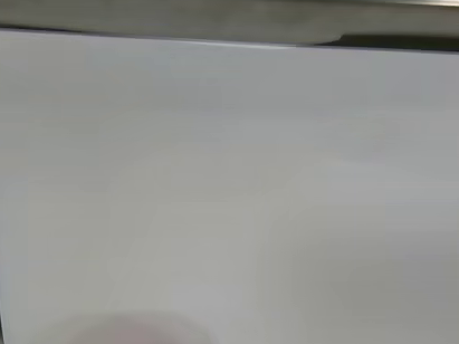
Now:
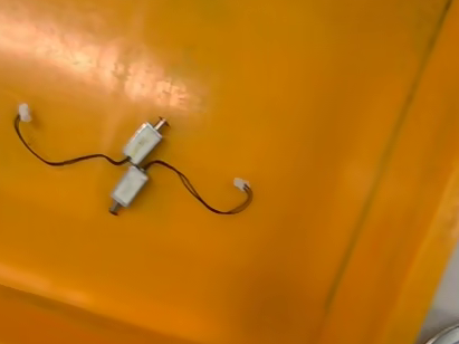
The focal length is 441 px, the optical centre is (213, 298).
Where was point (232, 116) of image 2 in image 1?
out of view
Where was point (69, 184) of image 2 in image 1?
out of view
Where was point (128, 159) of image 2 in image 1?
out of view
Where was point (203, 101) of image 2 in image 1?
out of view
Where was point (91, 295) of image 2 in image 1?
out of view
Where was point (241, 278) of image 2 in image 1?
out of view
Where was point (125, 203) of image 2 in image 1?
out of view
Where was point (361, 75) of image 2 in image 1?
out of view
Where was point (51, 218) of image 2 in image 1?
out of view
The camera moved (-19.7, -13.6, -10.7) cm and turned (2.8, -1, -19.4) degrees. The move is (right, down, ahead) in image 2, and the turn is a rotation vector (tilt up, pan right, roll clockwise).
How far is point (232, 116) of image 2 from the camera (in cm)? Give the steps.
Same point in image 1: out of view, so can't triangulate
Depth: about 23.9 cm
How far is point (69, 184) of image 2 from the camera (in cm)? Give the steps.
Same point in image 1: out of view, so can't triangulate
Depth: about 24.3 cm
